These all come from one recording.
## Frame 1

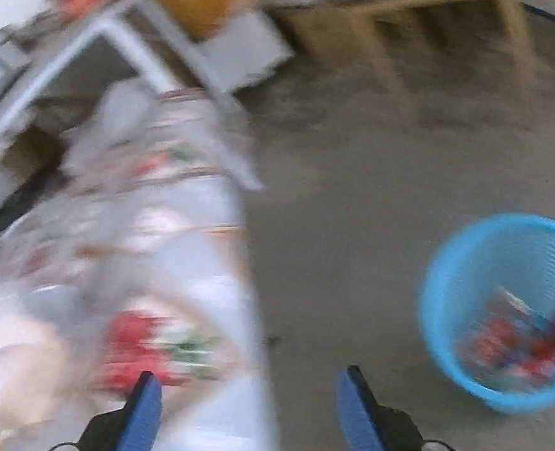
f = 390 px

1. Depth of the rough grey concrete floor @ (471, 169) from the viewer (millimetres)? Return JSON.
{"estimate_mm": 823}
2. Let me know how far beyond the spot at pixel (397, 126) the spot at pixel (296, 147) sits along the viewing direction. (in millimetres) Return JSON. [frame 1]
{"estimate_mm": 201}
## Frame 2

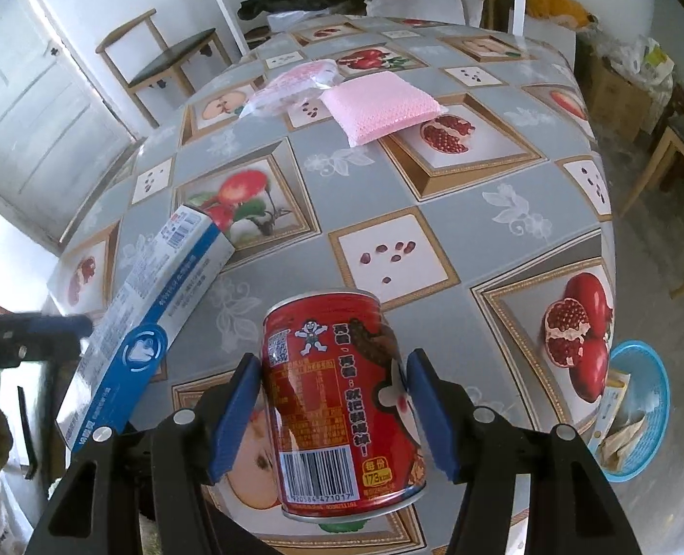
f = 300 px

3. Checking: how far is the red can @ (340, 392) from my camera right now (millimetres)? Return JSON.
{"estimate_mm": 99}
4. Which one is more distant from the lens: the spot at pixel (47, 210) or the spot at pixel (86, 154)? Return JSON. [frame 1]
{"estimate": "spot at pixel (86, 154)"}
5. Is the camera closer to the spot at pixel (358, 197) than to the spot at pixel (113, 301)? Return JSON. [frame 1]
{"estimate": false}
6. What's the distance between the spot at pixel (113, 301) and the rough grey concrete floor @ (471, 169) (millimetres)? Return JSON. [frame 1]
{"estimate_mm": 810}
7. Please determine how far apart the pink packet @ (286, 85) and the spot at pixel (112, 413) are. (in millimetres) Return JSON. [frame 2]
{"estimate_mm": 328}
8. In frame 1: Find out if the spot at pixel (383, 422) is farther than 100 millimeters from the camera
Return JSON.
{"estimate": false}
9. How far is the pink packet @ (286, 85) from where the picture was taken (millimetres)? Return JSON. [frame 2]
{"estimate_mm": 258}
